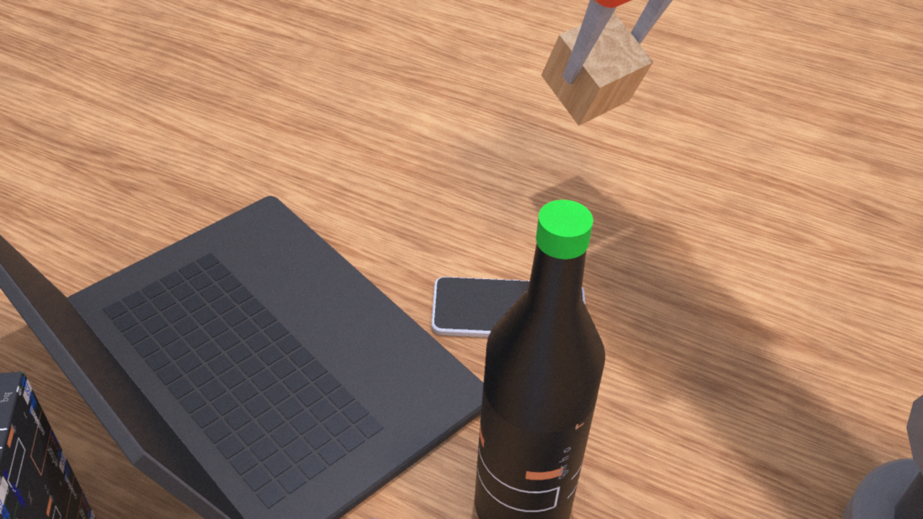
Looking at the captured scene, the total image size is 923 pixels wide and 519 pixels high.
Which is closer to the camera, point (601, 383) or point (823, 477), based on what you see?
point (823, 477)

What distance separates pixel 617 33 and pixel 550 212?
0.385 meters

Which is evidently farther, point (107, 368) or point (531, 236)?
point (531, 236)

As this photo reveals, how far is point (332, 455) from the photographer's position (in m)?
0.733

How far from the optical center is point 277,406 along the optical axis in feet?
2.508

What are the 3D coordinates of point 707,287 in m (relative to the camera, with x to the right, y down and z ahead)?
(0.236, 0.027, 0.893)

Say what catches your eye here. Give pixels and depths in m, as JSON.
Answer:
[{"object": "laptop", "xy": [252, 368], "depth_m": 0.791}, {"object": "bottle", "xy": [541, 380], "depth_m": 0.562}]

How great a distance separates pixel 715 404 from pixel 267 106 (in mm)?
603

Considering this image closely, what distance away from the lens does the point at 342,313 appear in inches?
33.06

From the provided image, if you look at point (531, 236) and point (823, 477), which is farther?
point (531, 236)

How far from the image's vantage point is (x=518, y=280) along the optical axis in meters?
0.880

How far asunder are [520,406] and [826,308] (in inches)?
17.02

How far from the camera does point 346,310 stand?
842 millimetres

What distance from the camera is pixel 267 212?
93.0cm

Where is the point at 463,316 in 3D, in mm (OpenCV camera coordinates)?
(2, 52, 847)

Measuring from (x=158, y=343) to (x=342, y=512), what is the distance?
0.769ft

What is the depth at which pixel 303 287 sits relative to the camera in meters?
0.860

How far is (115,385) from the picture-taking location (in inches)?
24.89
